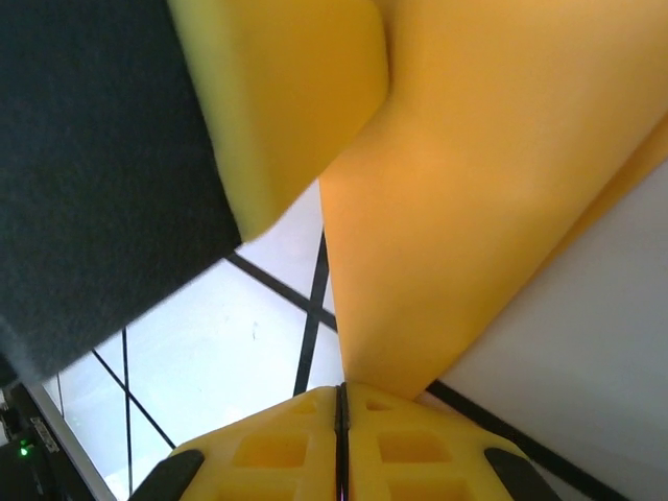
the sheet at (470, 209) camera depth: 6.6cm
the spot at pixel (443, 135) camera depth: 6.6cm
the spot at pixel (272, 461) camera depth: 7.1cm
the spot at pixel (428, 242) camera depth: 7.3cm
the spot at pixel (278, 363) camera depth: 11.1cm
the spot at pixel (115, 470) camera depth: 23.4cm
